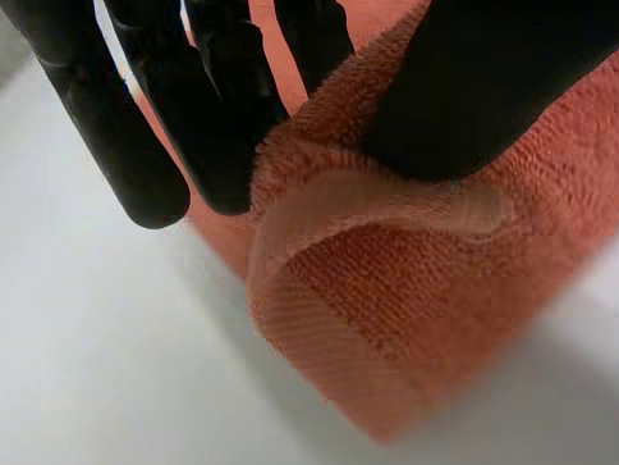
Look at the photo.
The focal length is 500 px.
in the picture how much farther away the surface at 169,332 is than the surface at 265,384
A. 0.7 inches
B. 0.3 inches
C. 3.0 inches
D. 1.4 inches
D
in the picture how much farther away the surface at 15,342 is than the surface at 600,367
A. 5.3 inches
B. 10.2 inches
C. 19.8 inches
A
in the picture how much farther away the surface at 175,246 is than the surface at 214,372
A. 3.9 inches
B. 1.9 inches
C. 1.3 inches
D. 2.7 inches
B
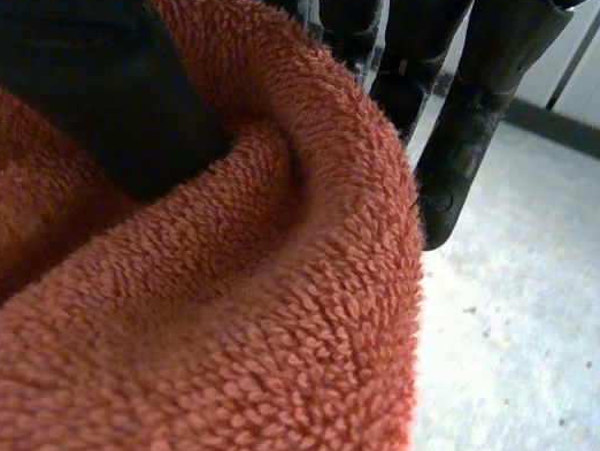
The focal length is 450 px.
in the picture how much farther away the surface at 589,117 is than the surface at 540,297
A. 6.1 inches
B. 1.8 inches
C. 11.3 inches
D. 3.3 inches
C
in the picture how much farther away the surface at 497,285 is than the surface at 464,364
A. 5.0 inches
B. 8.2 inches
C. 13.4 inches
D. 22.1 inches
A
